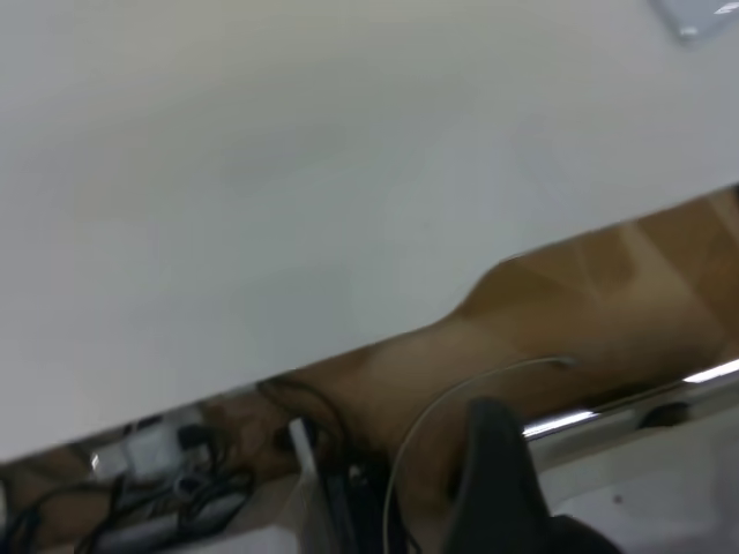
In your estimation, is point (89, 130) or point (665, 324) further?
point (665, 324)

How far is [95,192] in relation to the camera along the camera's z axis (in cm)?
43.7

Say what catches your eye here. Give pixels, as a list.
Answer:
- metal bar (629, 398)

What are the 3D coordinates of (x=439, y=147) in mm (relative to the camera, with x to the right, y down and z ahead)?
(39, -86, 441)

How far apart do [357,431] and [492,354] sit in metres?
0.284

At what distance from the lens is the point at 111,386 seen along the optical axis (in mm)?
424

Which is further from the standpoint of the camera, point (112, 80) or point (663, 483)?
point (663, 483)

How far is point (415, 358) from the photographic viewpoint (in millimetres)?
1304

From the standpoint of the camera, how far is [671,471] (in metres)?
0.781

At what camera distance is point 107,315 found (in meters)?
0.429

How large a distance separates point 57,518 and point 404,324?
1036 millimetres

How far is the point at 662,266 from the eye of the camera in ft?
4.309

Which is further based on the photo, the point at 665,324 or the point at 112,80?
the point at 665,324

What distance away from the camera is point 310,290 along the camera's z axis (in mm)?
431

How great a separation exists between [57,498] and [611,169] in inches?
44.22

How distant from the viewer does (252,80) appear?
1.460 feet

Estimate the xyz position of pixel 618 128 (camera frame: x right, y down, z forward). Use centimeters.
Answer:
(15.0, -9.8, 44.3)

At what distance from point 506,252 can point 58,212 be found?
27.5cm
